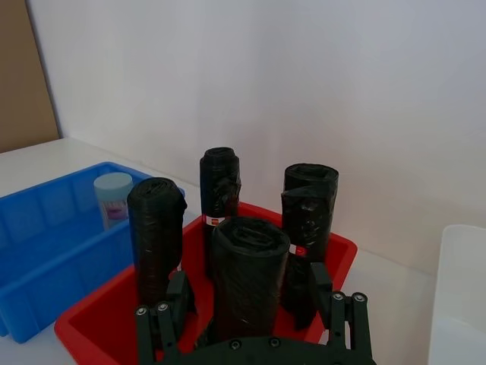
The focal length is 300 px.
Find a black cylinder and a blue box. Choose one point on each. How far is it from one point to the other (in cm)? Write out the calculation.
Black cylinder: at (250, 247), depth ≈ 17.4 cm
Blue box: at (39, 252), depth ≈ 39.6 cm
Offset across the image ≈ 28.1 cm
Depth offset = 39.6 - 17.4 = 22.2 cm
Distance = √(offset across the image² + depth offset²) = √(28.1² + 22.2²) = 35.8 cm
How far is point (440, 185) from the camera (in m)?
0.35
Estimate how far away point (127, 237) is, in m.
0.35
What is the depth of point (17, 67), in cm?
65.8
